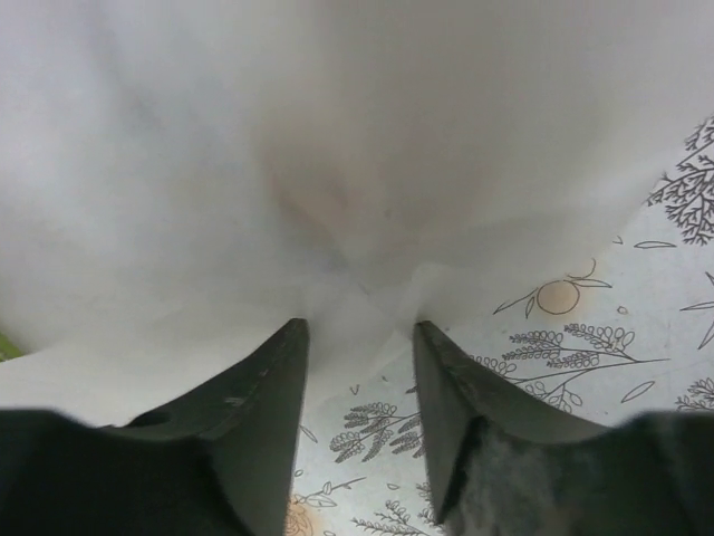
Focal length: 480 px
Of the point at (615, 398) and the point at (407, 451), the one nearer the lens is the point at (615, 398).
In camera coordinates, the point at (539, 384) has a depth of 14.8 cm.
The depth of the point at (186, 235) is 15.8 cm.
A straight line from the point at (561, 280) to the point at (615, 398) would be 4.1 cm long.
The camera sees the point at (620, 60) at a depth of 11.7 cm.
The estimated depth of the point at (579, 209) from the camera is 13.0 cm.
The camera is separated from the point at (561, 280) by 13.7 cm.
